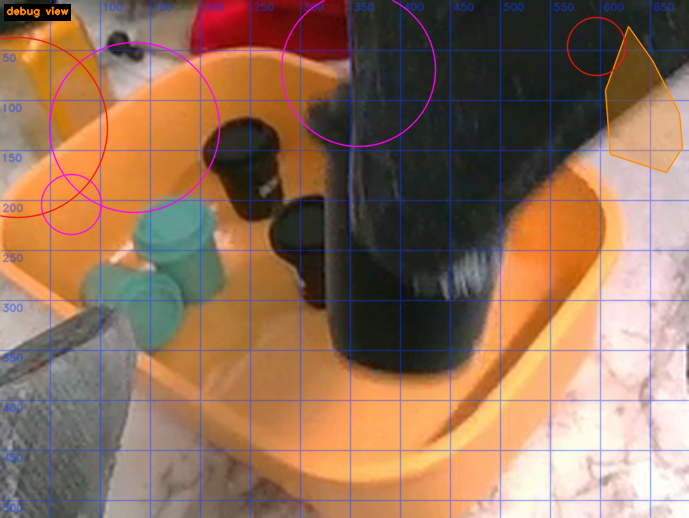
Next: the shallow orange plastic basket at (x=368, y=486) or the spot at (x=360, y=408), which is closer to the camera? shallow orange plastic basket at (x=368, y=486)
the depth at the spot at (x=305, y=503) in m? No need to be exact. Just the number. 0.37
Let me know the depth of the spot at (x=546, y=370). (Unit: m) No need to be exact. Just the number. 0.33
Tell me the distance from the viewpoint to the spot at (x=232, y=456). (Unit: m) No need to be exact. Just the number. 0.38
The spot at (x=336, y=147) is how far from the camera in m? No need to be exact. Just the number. 0.15
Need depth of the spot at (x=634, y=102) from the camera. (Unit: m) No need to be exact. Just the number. 0.11
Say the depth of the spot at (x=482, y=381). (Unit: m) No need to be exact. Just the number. 0.39
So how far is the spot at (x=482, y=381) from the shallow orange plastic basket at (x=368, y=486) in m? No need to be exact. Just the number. 0.10
